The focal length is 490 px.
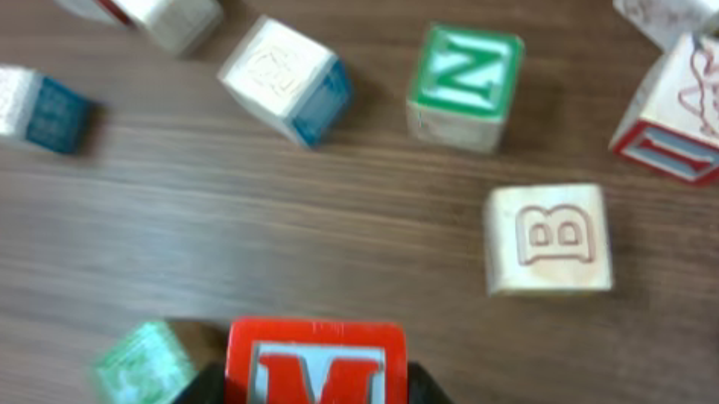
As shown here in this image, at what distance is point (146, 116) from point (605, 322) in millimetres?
196

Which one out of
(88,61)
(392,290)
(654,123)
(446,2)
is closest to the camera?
(654,123)

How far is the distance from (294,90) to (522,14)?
9.6 centimetres

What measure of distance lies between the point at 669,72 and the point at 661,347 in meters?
0.084

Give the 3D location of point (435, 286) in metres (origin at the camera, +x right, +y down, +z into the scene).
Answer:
(0.026, 0.030, 0.176)

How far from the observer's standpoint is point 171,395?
5.95 inches

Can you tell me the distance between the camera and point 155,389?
15.2 centimetres

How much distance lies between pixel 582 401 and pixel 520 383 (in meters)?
0.019

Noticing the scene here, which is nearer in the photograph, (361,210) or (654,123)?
(654,123)

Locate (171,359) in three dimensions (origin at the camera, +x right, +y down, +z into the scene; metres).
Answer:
(-0.061, 0.051, 0.153)

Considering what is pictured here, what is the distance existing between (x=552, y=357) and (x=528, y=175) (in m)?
0.062

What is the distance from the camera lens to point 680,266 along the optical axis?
0.548ft

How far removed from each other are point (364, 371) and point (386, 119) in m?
0.126

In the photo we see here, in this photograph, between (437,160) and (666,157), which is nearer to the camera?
(666,157)

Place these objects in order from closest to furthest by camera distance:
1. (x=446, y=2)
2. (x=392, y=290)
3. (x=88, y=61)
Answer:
(x=392, y=290) → (x=446, y=2) → (x=88, y=61)

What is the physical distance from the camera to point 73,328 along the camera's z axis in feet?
0.633

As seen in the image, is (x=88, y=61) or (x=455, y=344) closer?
(x=455, y=344)

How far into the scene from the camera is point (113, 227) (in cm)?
20.1

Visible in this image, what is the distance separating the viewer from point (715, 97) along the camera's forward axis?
0.149 metres

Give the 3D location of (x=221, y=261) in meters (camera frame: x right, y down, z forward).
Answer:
(-0.055, 0.024, 0.190)

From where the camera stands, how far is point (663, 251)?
169mm

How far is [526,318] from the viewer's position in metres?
0.170

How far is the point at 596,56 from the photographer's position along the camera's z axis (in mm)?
187
